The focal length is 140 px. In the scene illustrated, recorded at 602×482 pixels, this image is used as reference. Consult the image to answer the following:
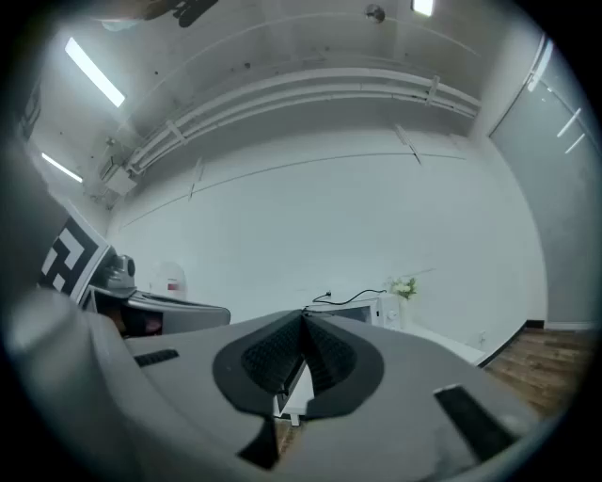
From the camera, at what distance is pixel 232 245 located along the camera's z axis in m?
1.162

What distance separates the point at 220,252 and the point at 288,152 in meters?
1.212

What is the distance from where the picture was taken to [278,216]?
1.152 metres

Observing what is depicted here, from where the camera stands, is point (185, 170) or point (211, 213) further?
point (185, 170)

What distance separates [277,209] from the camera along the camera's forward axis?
46.27 inches

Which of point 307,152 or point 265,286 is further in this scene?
point 307,152

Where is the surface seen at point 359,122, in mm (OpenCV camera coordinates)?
(702, -1380, 1353)

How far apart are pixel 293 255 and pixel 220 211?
89.4cm

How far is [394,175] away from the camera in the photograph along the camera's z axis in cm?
107.0

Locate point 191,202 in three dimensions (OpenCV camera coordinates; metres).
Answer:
(-1.328, -0.426, 1.445)

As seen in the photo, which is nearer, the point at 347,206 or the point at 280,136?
the point at 347,206

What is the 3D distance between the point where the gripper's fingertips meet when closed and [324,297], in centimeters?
83.4

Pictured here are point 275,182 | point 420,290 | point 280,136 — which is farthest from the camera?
point 280,136

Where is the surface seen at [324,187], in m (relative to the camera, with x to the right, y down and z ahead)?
(0.202, -0.424, 1.152)

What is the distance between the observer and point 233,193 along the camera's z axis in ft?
4.375

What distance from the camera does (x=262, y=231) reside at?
1.142 meters

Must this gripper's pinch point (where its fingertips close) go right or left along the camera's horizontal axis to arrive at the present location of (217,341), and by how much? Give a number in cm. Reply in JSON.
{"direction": "left", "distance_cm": 3.1}

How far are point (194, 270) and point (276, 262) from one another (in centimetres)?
87.3

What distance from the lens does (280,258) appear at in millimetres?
1046

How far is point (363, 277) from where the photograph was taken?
897mm

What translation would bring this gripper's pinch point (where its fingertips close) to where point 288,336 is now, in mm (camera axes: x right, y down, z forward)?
(-1, 8, -29)

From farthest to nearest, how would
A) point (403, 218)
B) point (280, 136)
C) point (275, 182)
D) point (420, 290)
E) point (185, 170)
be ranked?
point (185, 170) > point (280, 136) > point (275, 182) > point (403, 218) > point (420, 290)

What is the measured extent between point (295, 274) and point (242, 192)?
95.2 cm

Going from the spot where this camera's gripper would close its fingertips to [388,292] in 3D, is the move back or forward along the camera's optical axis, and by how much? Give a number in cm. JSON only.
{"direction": "forward", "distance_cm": 72.5}

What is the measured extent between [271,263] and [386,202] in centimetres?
101.7

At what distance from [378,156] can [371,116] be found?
2.688 ft

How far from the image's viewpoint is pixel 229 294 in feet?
3.415
